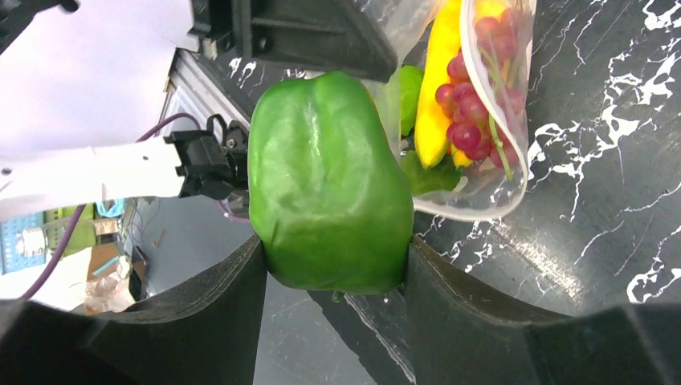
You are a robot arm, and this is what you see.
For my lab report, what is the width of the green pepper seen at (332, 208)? 2.3 in
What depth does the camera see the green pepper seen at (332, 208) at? 4.9 in
